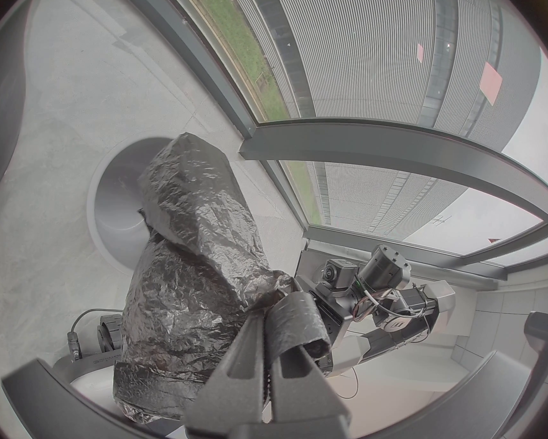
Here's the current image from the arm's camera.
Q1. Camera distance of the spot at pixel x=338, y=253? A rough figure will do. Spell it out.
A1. two hundred nine centimetres

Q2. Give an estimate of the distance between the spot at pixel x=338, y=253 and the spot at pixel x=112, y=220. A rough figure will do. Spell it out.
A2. two hundred twenty-three centimetres

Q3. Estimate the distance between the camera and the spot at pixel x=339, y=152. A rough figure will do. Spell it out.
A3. fifty-four centimetres

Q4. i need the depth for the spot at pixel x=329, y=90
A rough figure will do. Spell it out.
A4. forty-eight centimetres

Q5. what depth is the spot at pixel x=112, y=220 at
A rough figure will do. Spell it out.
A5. thirty centimetres

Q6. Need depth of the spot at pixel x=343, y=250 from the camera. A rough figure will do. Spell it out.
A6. two hundred eight centimetres

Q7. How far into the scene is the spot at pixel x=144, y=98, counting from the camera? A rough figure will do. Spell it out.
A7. thirty-one centimetres

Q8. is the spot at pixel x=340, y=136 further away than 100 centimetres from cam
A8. no

